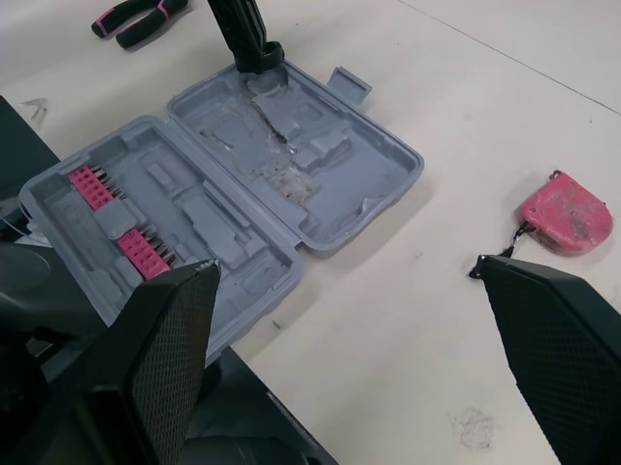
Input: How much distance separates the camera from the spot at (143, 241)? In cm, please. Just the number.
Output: 26.8
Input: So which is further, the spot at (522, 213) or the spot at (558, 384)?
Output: spot at (522, 213)
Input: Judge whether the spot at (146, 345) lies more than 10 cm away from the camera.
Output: no
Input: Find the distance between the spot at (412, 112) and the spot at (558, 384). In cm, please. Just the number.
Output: 31.8
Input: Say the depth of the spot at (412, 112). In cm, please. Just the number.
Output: 35.3
